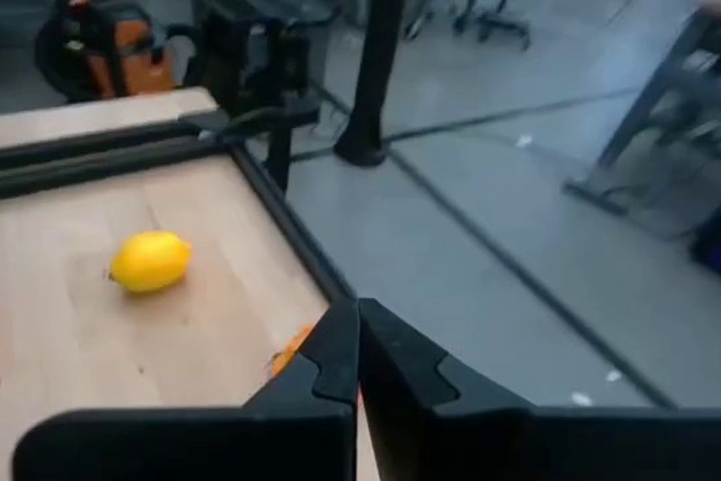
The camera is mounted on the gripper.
### Let's figure out how wide the lemon seen at [150, 261] is. I need it in mm. Number only.
61

